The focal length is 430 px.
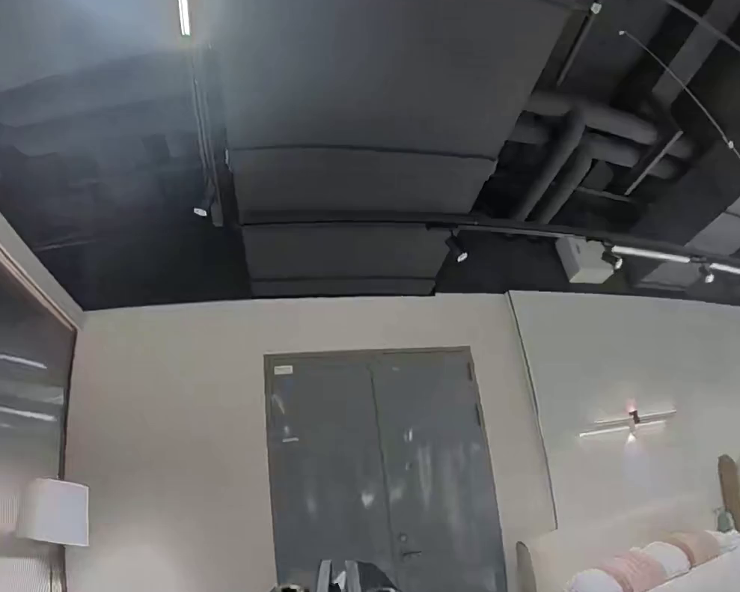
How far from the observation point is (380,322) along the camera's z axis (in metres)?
2.987

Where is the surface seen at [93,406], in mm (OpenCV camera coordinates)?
(-1825, 653, 2349)

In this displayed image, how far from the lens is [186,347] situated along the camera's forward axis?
266.8 centimetres

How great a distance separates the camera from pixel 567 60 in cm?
251.0

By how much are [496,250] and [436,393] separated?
1.448 m

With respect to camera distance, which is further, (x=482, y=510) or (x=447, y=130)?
(x=482, y=510)

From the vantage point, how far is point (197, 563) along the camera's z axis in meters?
1.972

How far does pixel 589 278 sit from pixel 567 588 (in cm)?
256.1

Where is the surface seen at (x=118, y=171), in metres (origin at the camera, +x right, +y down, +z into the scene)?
(-1.861, -1.030, 2.814)

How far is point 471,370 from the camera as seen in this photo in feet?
9.567

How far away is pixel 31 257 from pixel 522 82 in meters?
2.694

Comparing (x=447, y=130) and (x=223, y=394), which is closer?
(x=447, y=130)

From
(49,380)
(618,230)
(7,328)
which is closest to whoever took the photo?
(7,328)

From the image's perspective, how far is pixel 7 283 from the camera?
1.788m

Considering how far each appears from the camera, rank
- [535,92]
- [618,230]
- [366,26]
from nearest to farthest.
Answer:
[366,26] < [535,92] < [618,230]

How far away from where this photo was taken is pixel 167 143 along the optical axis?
2723 mm

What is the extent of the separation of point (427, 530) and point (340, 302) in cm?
164.7

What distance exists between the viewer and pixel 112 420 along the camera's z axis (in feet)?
7.619

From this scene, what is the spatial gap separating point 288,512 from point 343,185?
6.128ft

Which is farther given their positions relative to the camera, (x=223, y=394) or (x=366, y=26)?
(x=223, y=394)

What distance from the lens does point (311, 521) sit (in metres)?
2.242

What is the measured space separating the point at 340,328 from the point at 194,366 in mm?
1020

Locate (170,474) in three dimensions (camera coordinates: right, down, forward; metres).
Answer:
(-1.213, 1.040, 2.221)
